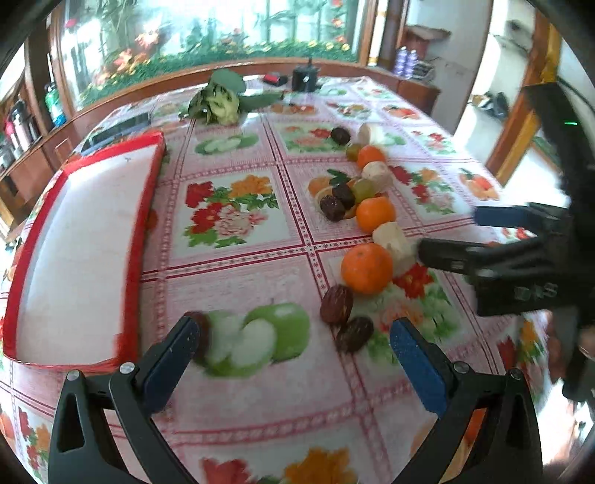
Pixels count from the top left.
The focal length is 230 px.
Looking at this photo, is the green grape near [363, 189] or the leafy green vegetable near [219, 101] farther from where the picture was taken? Tell me briefly.
The leafy green vegetable, by depth.

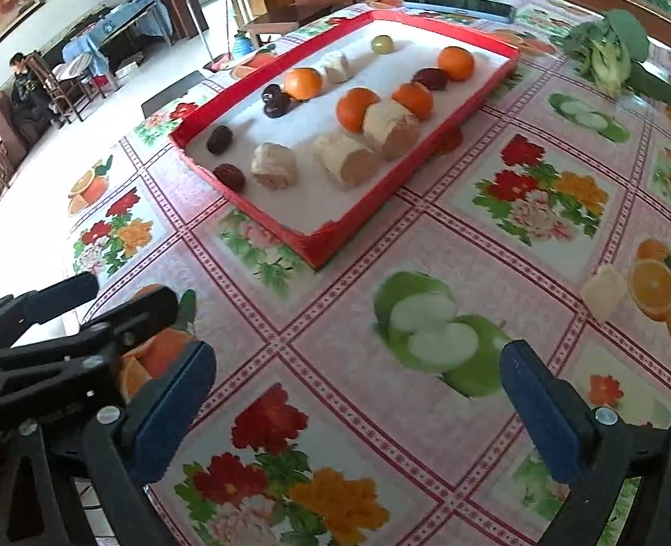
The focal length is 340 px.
Looking at this photo, is the phone near [459, 5] or the pale chunk near [603, 293] farther from where the picture was taken? Tell me briefly.
The phone, by depth.

